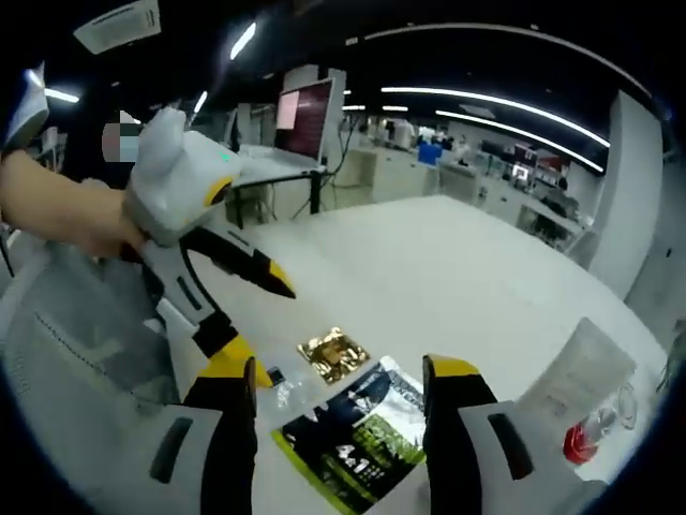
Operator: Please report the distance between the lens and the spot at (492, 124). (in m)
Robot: About 3.350 m from the camera.
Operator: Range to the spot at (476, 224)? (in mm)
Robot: Around 719 mm.
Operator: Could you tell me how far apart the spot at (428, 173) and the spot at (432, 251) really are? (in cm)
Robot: 207.2 cm or so.
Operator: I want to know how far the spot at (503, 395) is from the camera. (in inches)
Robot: Somewhere near 7.6 in.
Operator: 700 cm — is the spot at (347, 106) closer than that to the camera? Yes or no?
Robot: Yes.
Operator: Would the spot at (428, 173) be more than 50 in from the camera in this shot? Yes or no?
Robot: Yes.
